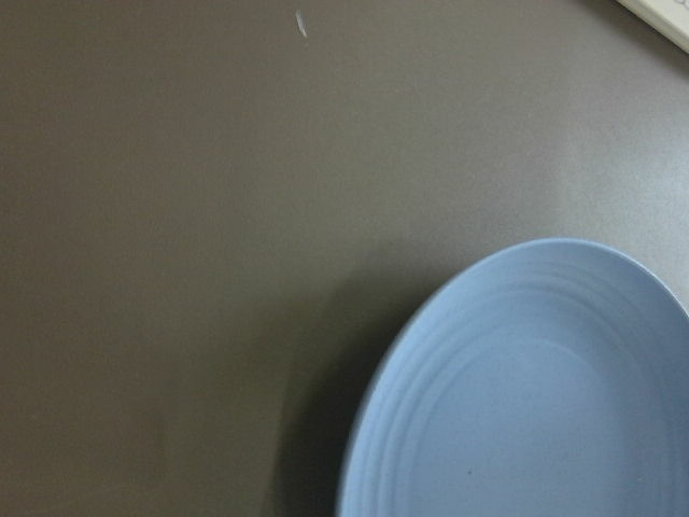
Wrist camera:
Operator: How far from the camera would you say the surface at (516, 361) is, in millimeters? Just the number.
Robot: 238
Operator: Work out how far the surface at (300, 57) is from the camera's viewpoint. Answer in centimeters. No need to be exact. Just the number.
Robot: 21
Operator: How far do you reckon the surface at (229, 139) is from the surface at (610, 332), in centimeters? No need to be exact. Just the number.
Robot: 21
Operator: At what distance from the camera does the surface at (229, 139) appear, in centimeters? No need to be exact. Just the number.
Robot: 19
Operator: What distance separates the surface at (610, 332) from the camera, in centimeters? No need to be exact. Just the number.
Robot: 26
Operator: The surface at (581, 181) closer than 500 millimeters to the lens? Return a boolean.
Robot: true
